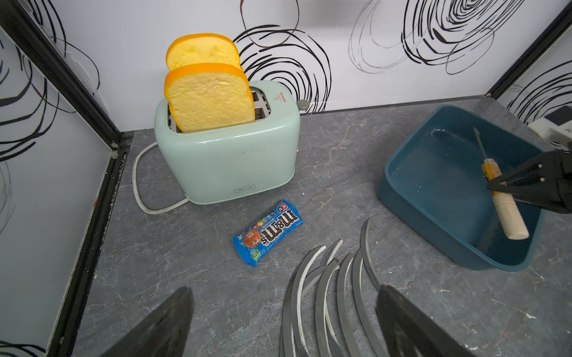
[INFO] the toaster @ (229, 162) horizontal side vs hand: left
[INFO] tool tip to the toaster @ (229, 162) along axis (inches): 9.0
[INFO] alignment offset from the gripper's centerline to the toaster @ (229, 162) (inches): 3.4 to the left, 1.2 down
